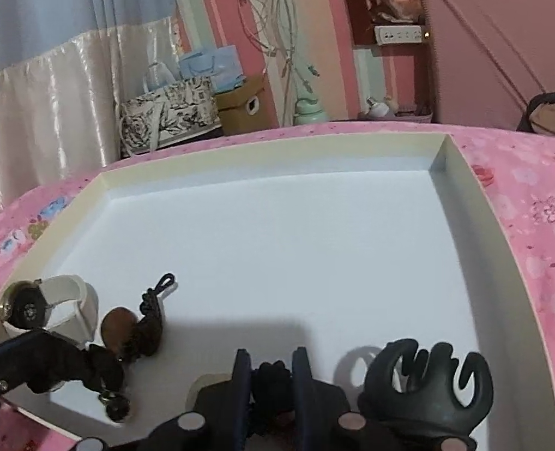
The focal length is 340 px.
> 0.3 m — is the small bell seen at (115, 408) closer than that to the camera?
yes
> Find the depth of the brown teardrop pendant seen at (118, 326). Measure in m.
0.168 m
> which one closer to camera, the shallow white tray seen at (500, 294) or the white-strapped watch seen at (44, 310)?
the shallow white tray
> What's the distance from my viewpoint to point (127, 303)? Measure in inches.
7.8 in
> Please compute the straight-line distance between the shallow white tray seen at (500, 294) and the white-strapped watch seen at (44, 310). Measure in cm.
28.3 cm
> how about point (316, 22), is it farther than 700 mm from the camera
yes
